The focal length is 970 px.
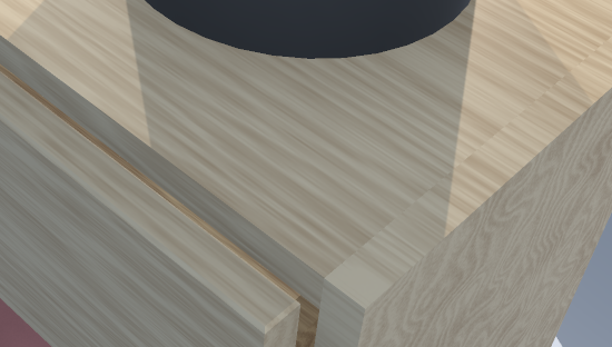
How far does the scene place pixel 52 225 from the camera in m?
0.269

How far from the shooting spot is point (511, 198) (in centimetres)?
24.5

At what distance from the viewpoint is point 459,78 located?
0.857 feet

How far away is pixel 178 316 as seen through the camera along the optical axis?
0.243 metres

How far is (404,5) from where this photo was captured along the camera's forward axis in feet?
0.847
